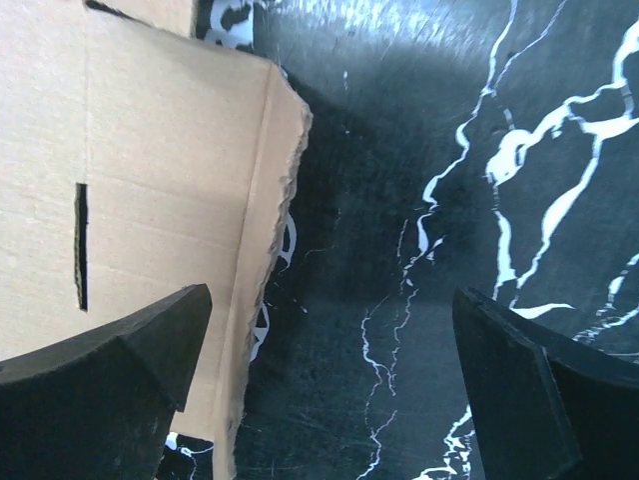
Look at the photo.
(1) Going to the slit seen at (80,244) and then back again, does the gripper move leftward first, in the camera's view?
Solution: Yes.
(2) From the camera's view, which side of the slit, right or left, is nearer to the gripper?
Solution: Right.
